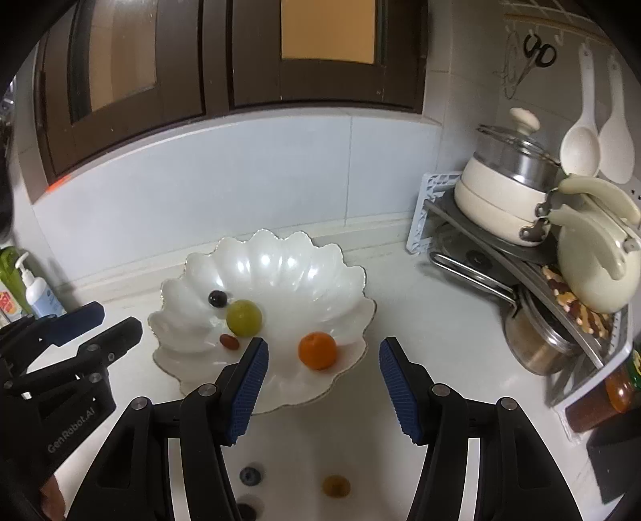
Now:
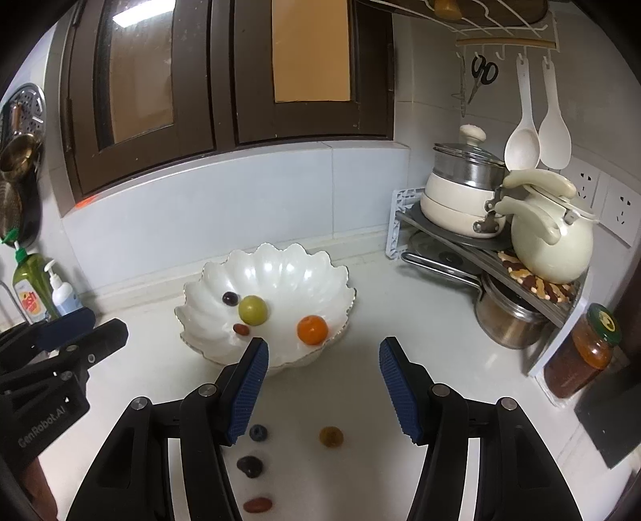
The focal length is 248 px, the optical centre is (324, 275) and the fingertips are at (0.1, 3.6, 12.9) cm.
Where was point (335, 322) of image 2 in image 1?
[348, 345]
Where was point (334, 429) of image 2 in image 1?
[340, 479]
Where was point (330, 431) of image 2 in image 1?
[335, 482]
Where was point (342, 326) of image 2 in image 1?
[359, 354]
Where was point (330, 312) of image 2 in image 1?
[340, 327]
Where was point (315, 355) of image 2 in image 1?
[323, 397]
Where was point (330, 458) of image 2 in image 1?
[334, 507]
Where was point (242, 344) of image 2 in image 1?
[230, 362]
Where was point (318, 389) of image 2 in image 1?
[323, 425]
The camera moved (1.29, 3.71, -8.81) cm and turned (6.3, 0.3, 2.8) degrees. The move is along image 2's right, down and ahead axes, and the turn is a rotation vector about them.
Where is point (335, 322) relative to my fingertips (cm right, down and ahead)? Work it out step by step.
Match in image 1: (348, 345)
Lens distortion: small
Corrected for the turn = (348, 345) rotated by (-6.3, -0.3, -2.8) degrees = (352, 374)
Shift in y = 374 - 322 = 52 px
Pixels from centre = 374 - 275 = 99 px
Depth = (focal length * move down - pixels from centre * move ahead) / shift = (248 * 3.71 - 99 * (-8.81)) / 52 = (920.08 - (-872.19)) / 52 = 1792.27 / 52 = 34.5 cm
Right of the camera = (x - centre x) * depth / focal length = (335 - 324) * 34.5 / 248 = 1.5 cm
Down from the camera = (y - centre y) * depth / focal length = (322 - 275) * 34.5 / 248 = 6.5 cm
Offset = (right, down, depth) - fingertips = (1.5, 6.5, 34.5) - (0.1, 3.6, 12.9) = (1.4, 2.9, 21.6) cm
Between the fingers? no
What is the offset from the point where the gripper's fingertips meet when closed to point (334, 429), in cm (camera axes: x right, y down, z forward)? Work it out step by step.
Match in image 1: (340, 479)
Lens distortion: too large to triangulate
Depth by eye ~ 24.2 cm
Right of the camera ~ 1.2 cm
Down from the camera ~ 17.5 cm
Offset = (right, down, depth) - fingertips = (1.2, 17.5, 24.2) - (0.1, 3.6, 12.9) = (1.1, 13.9, 11.3) cm
Between the fingers? no
